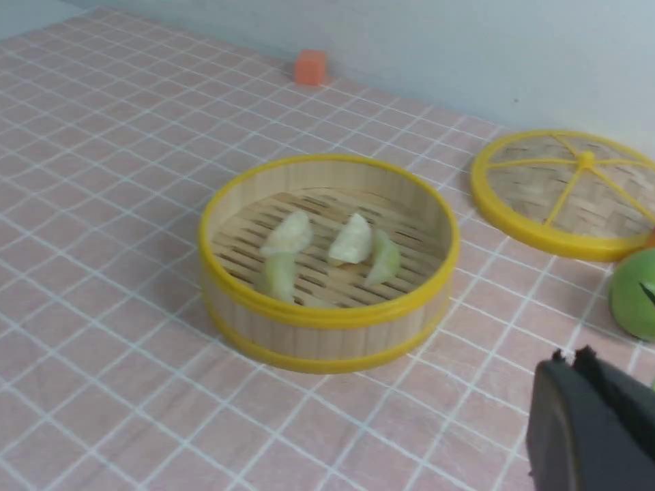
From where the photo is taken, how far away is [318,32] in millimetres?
889

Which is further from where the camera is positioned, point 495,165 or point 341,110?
point 341,110

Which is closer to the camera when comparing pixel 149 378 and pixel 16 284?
pixel 149 378

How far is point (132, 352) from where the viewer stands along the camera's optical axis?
498 millimetres

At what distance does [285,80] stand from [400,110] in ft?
0.582

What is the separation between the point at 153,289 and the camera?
55.4cm

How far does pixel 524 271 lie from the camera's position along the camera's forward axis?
0.586 metres

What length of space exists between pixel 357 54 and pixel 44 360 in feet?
1.925

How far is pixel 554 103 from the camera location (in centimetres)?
75.8

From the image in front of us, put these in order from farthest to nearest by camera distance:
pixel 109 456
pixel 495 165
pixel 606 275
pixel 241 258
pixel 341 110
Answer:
pixel 341 110
pixel 495 165
pixel 606 275
pixel 241 258
pixel 109 456

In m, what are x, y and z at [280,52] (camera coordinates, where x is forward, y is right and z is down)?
(0.947, -0.072, -0.292)

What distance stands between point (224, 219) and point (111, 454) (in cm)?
21.2

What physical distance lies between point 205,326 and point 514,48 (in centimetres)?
50.2

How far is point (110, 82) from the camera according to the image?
0.874 meters

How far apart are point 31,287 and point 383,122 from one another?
1.524ft

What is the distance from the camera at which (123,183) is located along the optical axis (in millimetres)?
684

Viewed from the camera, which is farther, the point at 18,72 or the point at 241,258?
the point at 18,72

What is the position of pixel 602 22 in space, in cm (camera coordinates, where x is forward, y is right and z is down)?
(68.3, 30.0, -24.4)

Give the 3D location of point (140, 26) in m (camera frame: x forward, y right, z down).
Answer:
(1.045, -0.313, -0.366)

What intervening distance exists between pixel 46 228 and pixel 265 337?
289 mm

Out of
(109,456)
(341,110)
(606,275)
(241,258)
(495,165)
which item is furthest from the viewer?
(341,110)

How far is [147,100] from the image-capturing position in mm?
836

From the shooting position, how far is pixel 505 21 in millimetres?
740
